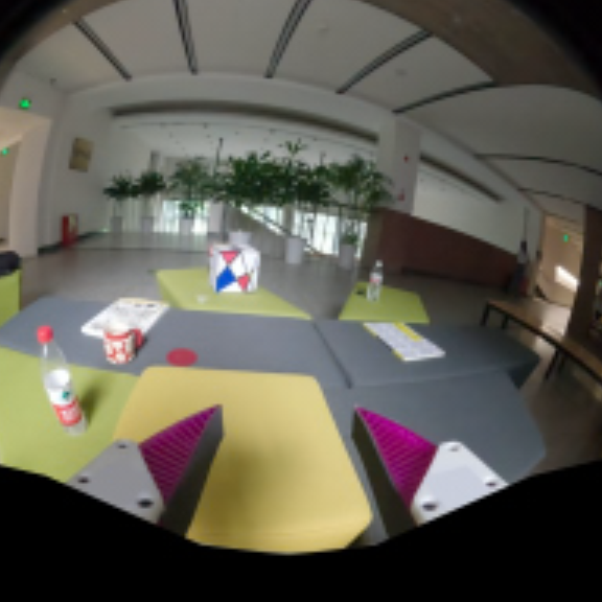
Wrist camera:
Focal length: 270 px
### Need to know if the table near (283, 359) is further from the camera than the carton near (233, 268).
No

### is the surface at (449, 233) further away than 13 feet from cam
Yes

### Checking: how far is the surface at (449, 233) from the table near (283, 359) (feet)?
19.1 feet

